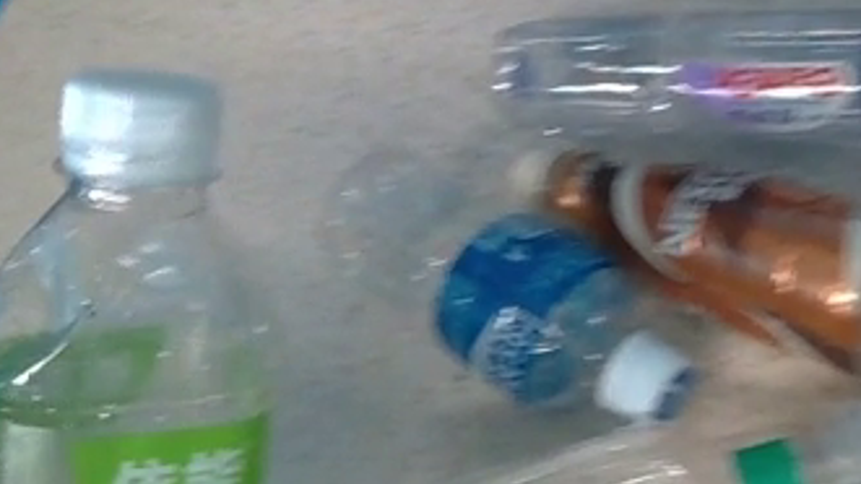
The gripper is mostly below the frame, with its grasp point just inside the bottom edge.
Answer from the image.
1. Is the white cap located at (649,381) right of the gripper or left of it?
right
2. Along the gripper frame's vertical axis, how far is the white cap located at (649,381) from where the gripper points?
down 16.7 cm
